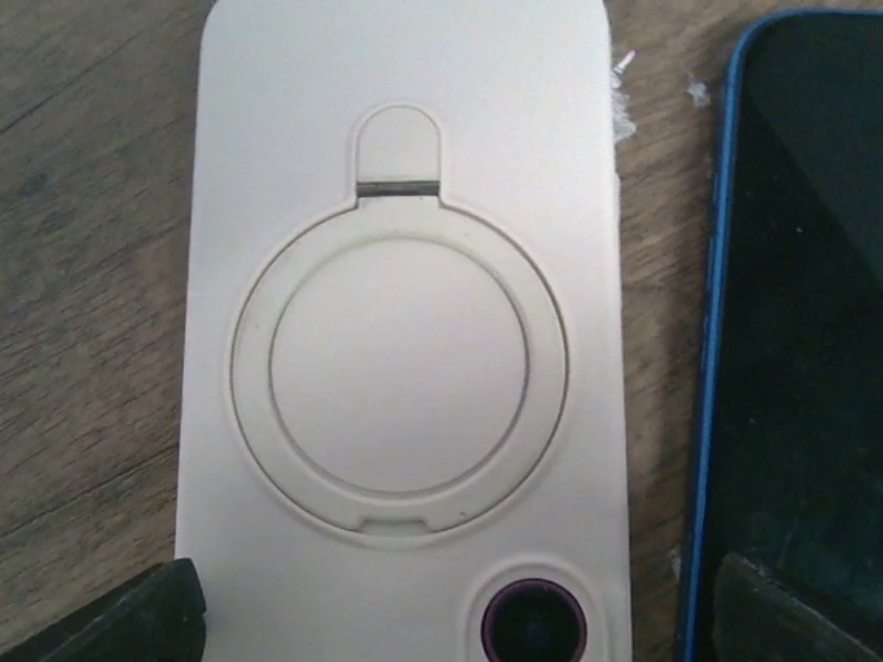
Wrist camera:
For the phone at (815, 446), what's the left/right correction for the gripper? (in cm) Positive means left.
-5.9
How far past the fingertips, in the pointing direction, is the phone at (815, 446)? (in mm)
13
